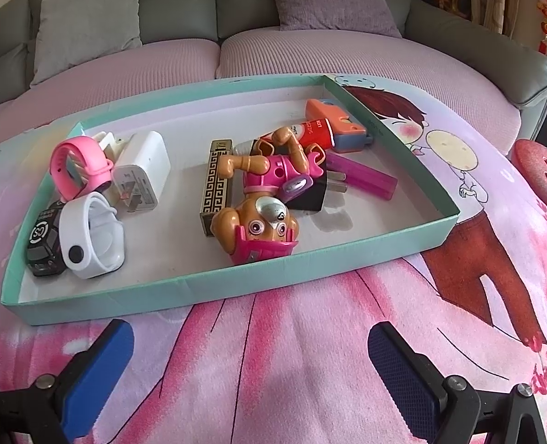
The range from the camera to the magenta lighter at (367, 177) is 197 millimeters.
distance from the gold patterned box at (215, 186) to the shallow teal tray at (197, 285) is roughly 68 millimeters
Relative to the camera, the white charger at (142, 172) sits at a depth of 164 millimeters.
